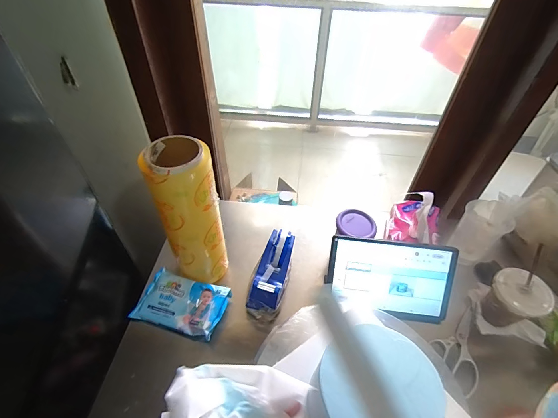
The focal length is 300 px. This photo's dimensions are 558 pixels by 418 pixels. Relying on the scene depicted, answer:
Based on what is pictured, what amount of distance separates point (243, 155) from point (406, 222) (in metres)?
1.805

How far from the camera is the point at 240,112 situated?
8.017ft

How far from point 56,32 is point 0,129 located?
0.204 m

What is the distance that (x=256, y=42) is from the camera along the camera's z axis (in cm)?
221.0

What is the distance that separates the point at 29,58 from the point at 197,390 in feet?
1.979

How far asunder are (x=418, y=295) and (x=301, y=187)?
1.527 metres

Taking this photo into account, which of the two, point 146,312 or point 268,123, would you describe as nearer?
point 146,312

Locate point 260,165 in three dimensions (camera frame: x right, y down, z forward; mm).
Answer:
(-145, -340, 2365)

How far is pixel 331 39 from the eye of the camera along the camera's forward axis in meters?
2.284

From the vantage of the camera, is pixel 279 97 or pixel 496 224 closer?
pixel 496 224

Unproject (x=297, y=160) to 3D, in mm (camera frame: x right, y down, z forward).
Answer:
(130, -346, 2155)

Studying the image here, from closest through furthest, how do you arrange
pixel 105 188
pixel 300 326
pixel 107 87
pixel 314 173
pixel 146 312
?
pixel 300 326
pixel 146 312
pixel 107 87
pixel 105 188
pixel 314 173

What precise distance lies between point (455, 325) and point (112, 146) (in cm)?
91.0

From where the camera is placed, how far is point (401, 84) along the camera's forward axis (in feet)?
7.948

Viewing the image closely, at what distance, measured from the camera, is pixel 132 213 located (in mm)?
951

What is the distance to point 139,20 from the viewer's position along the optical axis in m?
0.568

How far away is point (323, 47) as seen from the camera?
6.689 feet

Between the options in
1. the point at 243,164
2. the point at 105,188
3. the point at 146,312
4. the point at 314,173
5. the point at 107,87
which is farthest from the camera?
the point at 243,164

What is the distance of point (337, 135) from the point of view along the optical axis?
2521mm

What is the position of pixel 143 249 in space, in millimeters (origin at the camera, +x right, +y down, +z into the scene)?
(-461, 139, 1036)

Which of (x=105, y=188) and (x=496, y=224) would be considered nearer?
(x=496, y=224)

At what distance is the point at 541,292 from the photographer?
0.542m

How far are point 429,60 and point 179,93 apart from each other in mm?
2229
